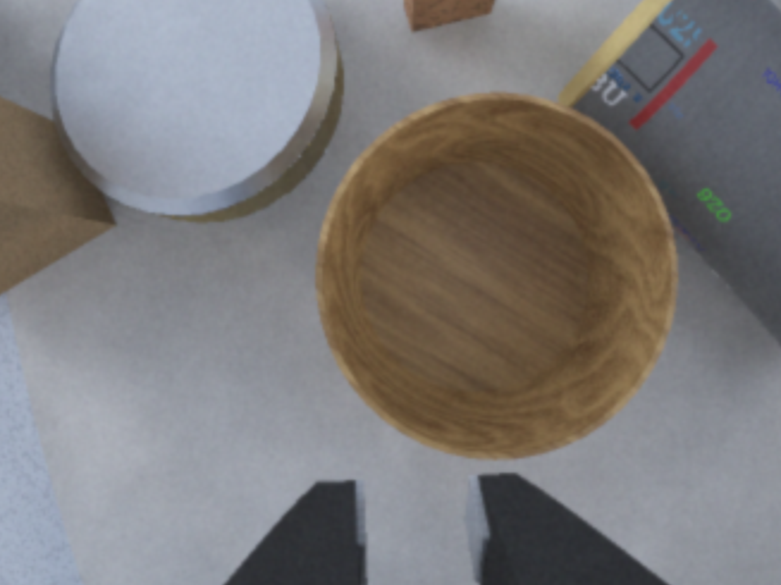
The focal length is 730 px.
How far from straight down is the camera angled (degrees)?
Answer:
1
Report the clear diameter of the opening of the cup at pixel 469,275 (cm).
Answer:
8
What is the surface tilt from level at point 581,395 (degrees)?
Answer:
85
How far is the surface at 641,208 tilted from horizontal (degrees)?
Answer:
87
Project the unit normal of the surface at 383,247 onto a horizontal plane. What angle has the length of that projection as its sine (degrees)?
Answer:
1
